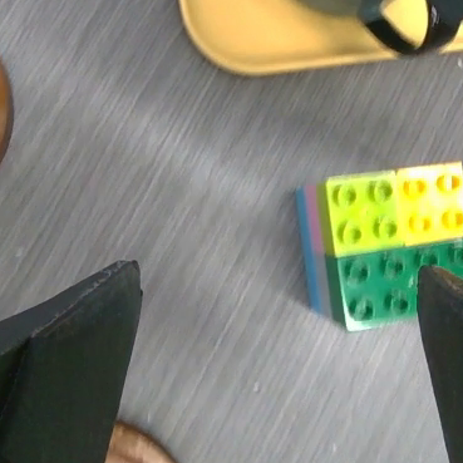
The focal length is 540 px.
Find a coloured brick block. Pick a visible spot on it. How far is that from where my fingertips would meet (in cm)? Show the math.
Where the fingertips would meet: at (276, 274), depth ≈ 14.9 cm
Coloured brick block: at (432, 192), depth ≈ 23.6 cm
Ahead = object depth - fingertip depth = 23.6 - 14.9 = 8.7 cm
Right of the fingertips ≈ 6.6 cm
Down from the fingertips ≈ -2.5 cm
Straight-line distance = √(ahead² + right² + down²) = √(8.7² + 6.6² + (-2.5)²) = 11.2 cm
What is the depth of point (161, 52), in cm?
27.3
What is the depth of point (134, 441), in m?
0.252
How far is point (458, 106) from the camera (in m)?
0.305
